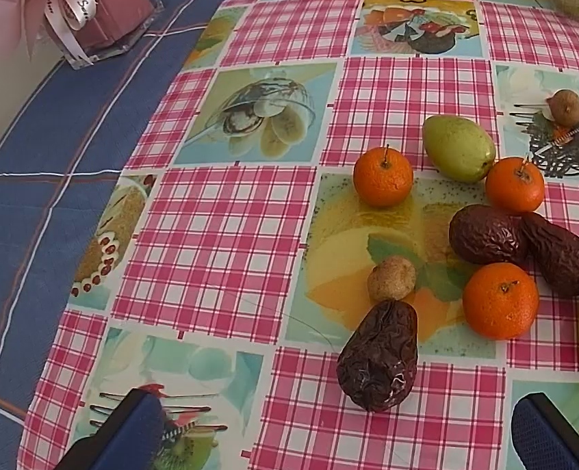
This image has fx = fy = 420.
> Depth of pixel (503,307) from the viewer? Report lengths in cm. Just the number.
17
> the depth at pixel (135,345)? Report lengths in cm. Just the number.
24
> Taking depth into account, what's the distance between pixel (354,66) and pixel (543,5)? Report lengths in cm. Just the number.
23
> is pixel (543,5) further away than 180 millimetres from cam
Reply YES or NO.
YES
